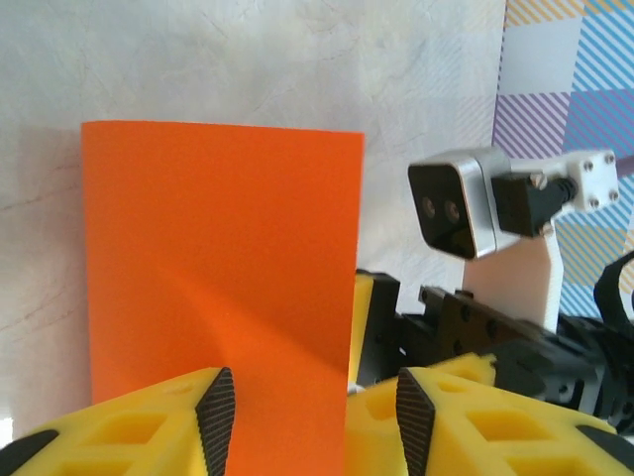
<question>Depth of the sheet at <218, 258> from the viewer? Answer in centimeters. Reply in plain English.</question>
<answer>The depth of the sheet at <218, 258> is 9.5 cm.</answer>
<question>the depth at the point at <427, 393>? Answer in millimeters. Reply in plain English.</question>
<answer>From where the picture was taken, the point at <427, 393> is about 74 mm away.</answer>
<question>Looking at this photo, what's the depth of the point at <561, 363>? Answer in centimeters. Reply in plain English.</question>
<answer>The estimated depth of the point at <561, 363> from the camera is 11.1 cm.</answer>
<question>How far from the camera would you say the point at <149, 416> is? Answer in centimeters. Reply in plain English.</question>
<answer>Seen from the camera, the point at <149, 416> lies at a depth of 6.9 cm.</answer>
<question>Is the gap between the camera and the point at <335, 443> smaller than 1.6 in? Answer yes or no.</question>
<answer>no</answer>
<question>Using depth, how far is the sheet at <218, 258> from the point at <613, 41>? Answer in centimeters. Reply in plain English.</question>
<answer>Taking depth into account, the sheet at <218, 258> and the point at <613, 41> are 59.3 cm apart.</answer>
